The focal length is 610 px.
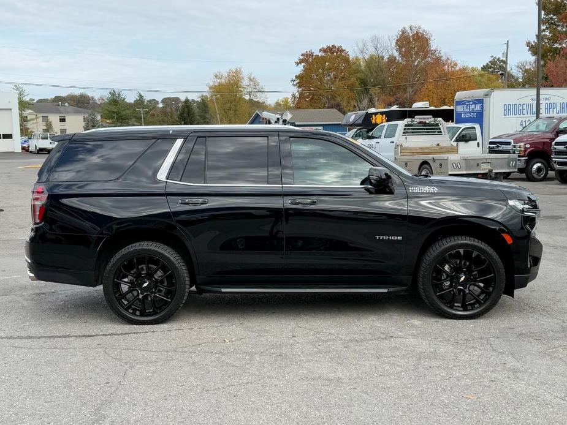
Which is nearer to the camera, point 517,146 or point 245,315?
point 245,315

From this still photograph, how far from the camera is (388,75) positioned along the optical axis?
241ft

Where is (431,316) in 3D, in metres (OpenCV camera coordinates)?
(1.42, 1.00, 5.81)

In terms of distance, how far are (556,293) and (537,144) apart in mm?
15646

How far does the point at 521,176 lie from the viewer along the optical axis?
24.5 m

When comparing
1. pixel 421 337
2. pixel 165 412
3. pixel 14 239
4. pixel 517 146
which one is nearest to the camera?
pixel 165 412

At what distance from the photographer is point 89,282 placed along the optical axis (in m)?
5.64

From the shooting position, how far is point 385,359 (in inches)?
184

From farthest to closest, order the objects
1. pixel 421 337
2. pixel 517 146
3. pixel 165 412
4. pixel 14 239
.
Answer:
pixel 517 146 → pixel 14 239 → pixel 421 337 → pixel 165 412

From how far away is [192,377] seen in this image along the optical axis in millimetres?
4383

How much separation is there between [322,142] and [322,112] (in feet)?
235

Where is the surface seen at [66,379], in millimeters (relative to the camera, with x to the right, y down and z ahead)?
(-1568, 1207, 4375)

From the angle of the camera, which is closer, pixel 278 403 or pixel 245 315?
pixel 278 403

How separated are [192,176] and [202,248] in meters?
0.68

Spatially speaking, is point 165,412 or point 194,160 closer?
point 165,412

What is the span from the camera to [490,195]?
5.62 m

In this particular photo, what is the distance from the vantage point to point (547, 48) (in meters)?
54.9

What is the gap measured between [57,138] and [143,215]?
4.05 feet

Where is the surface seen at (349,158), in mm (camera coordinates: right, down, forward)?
(618, -505, 5703)

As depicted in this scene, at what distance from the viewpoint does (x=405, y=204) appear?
18.2 ft

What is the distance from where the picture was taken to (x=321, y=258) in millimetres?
5555

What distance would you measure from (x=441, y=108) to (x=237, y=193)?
101ft

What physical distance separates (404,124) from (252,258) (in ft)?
56.0
